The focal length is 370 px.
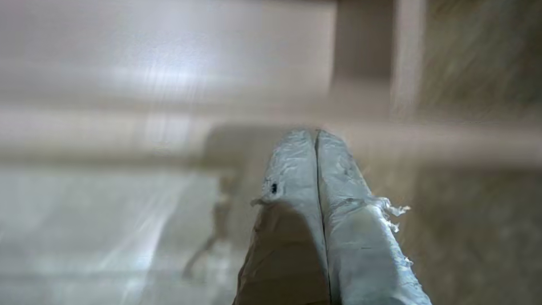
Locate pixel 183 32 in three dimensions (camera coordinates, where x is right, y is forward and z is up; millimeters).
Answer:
(-71, 303, 97)

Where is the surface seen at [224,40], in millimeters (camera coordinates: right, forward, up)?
(-39, 316, 94)

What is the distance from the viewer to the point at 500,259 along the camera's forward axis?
0.884 ft

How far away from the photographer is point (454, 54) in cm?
33.0

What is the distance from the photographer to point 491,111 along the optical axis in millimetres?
284

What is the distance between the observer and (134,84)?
11.61 inches

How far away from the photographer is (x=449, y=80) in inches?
13.16

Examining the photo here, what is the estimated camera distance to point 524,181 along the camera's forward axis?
25.2cm

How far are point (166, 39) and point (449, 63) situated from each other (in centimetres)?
25.2

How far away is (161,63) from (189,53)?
0.078 feet

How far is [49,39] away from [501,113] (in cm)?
34.6

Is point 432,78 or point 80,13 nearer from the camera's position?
point 80,13

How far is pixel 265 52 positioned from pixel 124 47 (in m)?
0.120

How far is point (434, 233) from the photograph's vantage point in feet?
1.148

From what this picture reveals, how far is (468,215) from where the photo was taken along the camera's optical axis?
12.03 inches

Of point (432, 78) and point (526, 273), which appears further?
point (432, 78)

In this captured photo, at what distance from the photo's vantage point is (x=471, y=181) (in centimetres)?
30.5

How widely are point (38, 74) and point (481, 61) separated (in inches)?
13.75

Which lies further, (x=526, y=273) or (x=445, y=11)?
(x=445, y=11)

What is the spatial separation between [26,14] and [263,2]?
0.619 feet

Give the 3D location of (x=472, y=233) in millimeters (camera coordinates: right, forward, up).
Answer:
(171, 300, -69)
